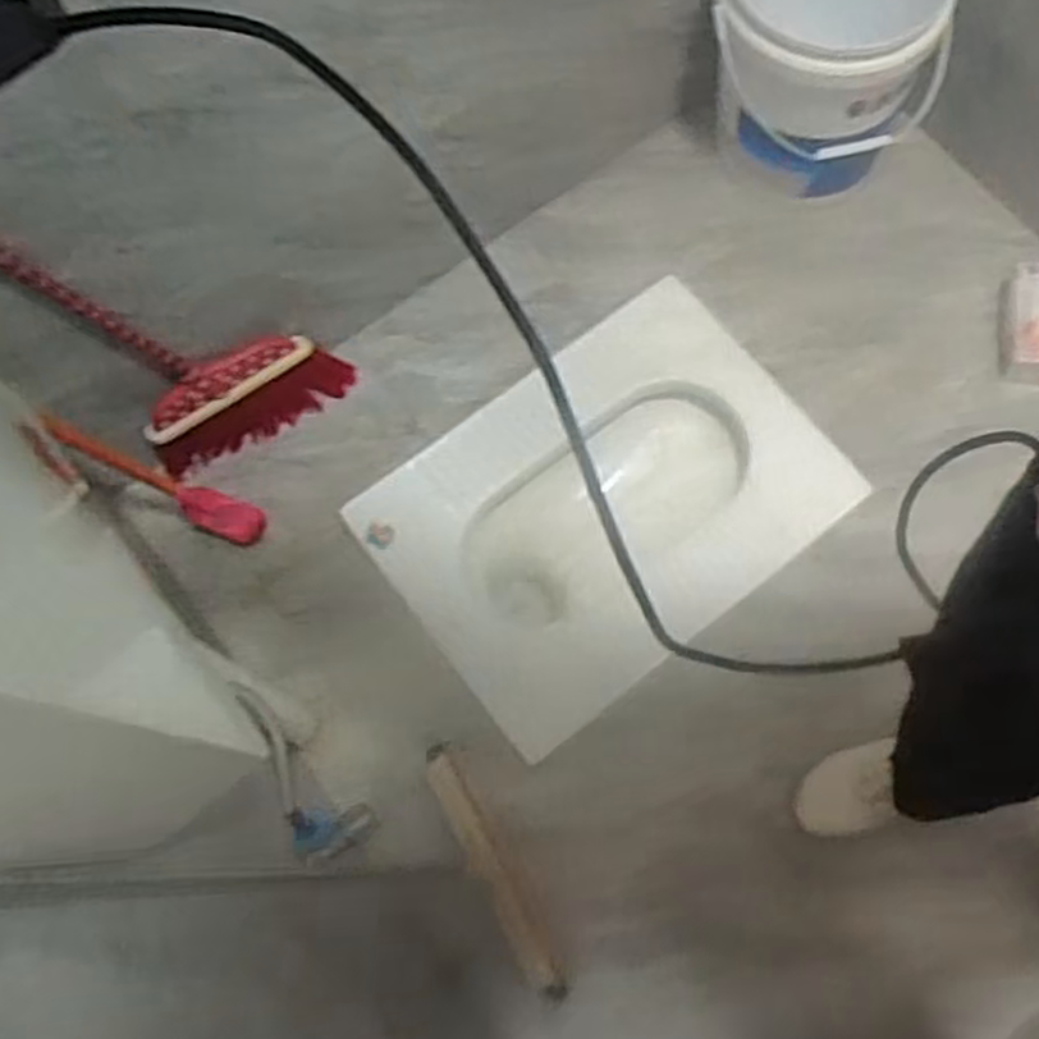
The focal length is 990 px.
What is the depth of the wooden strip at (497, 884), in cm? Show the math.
Edge pixels: (429, 748), (562, 998)
Real size ≈ 33.9 cm
Size in the image = √((562 − 429)² + (998 − 748)²) = 283 px
Depth = focal length × real size ÷ size in the image = 990 × 33.9 ÷ 283 = 118.6 cm
